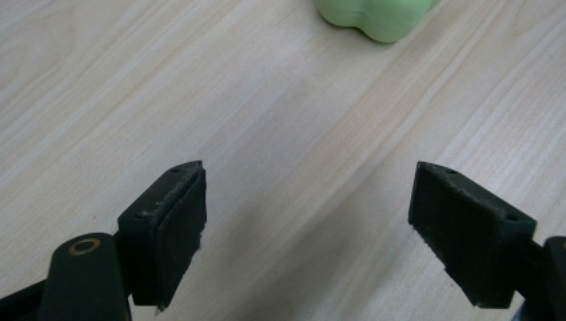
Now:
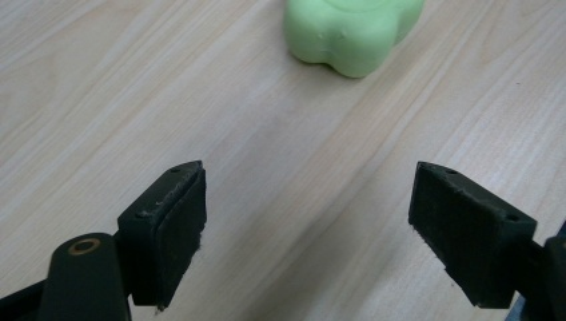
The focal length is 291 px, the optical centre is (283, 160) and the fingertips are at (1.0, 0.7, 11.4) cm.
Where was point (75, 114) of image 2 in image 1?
[94, 69]
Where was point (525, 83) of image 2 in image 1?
[557, 55]
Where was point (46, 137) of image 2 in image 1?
[63, 91]
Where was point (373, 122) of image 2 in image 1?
[399, 92]
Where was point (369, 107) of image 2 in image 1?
[398, 74]
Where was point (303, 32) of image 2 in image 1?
out of view
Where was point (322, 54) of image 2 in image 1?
[355, 14]
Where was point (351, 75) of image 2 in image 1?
[382, 40]
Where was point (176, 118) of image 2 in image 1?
[201, 76]
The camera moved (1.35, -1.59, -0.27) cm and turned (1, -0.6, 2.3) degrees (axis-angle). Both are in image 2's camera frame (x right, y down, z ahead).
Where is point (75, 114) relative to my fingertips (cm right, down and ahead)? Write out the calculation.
In image 1: (94, 69)
Lens distortion: small
With the camera's turn undone = (94, 69) rotated by (-1, 0.6, -2.3) degrees = (96, 83)
Shift in y = 83 - 114 = -31 px
Pixels from centre = 83 - 160 = -77 px
Depth = (focal length · move down - pixels from centre · move ahead) / shift = (291 · (-1.59) - (-77) · (-0.27)) / (-31) = (-462.69 - 20.79) / (-31) = -483.48 / (-31) = 15.6 cm
Right of the camera ≈ -11.3 cm
Down from the camera ≈ -2.5 cm
From the fingertips = (right, down, depth) - fingertips = (-11.3, -2.5, 15.6) - (1.0, 0.7, 11.4) = (-12.3, -3.2, 4.2) cm
Between the fingers? no
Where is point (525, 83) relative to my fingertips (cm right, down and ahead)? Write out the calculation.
In image 1: (557, 55)
Lens distortion: small
With the camera's turn undone = (557, 55) rotated by (-1, 0.6, -2.3) degrees = (557, 49)
Shift in y = 49 - 83 = -34 px
Pixels from centre = 49 - 160 = -111 px
Depth = (focal length · move down - pixels from centre · move ahead) / shift = (291 · (-1.59) - (-111) · (-0.27)) / (-34) = (-462.69 - 29.97) / (-34) = -492.66 / (-34) = 14.5 cm
Right of the camera ≈ 12.2 cm
Down from the camera ≈ -3.9 cm
From the fingertips = (right, down, depth) - fingertips = (12.2, -3.9, 14.5) - (1.0, 0.7, 11.4) = (11.2, -4.6, 3.1) cm
Between the fingers? no
